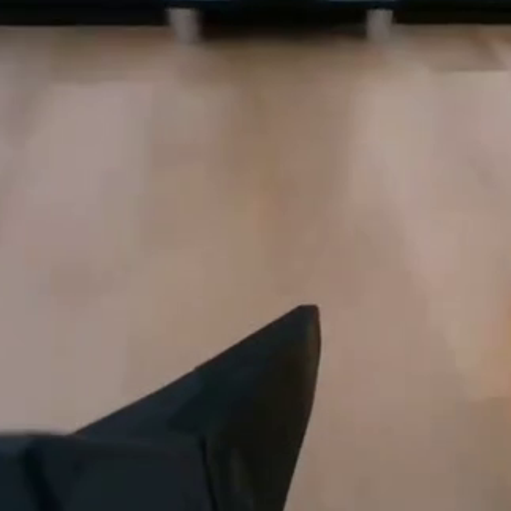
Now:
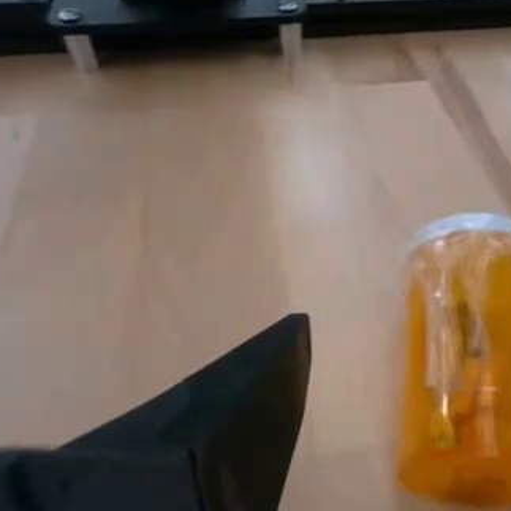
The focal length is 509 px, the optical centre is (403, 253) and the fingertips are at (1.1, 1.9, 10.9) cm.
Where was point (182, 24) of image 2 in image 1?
[281, 3]
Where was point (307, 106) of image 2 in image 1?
[397, 88]
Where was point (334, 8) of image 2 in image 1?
out of view
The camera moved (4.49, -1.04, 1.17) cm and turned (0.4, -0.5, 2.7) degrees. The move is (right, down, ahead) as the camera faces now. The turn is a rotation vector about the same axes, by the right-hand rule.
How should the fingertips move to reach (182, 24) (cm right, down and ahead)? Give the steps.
Same point in image 1: (281, 3)
Lens distortion: small
Without the rotation = (281, 3) rotated by (-0.4, 0.5, -2.7) degrees = (275, 14)
Parallax in x = 275 - 182 = 93 px
Pixels from centre = 275 - 403 = -128 px
Depth = (focal length · move right - pixels from centre · move ahead) / parallax = (509 · 4.49 - (-128) · 1.17) / 93 = (2285.41 - (-149.76)) / 93 = 2435.17 / 93 = 26.2 cm
Right of the camera ≈ -11.5 cm
Down from the camera ≈ -11.9 cm
From the fingertips = (right, down, depth) - fingertips = (-11.5, -11.9, 26.2) - (1.1, 1.9, 10.9) = (-12.6, -13.8, 15.3) cm
If I closed now, would that point be between the fingertips? no
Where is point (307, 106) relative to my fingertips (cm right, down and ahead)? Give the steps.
Same point in image 1: (397, 88)
Lens distortion: small
Without the rotation = (397, 88) rotated by (-0.4, 0.5, -2.7) degrees = (394, 92)
Parallax in x = 394 - 307 = 87 px
Pixels from centre = 394 - 403 = -9 px
Depth = (focal length · move right - pixels from centre · move ahead) / parallax = (509 · 4.49 - (-9) · 1.17) / 87 = (2285.41 - (-10.53)) / 87 = 2295.94 / 87 = 26.4 cm
Right of the camera = (x - centre x) · depth / focal length = (307 - 403) · 26.4 / 509 = -5.0 cm
Down from the camera = (y - centre y) · depth / focal length = (106 - 253) · 26.4 / 509 = -7.6 cm
From the fingertips = (right, down, depth) - fingertips = (-5.0, -7.6, 26.4) - (1.1, 1.9, 10.9) = (-6.1, -9.5, 15.5) cm
If I closed now, would that point be between the fingertips? no
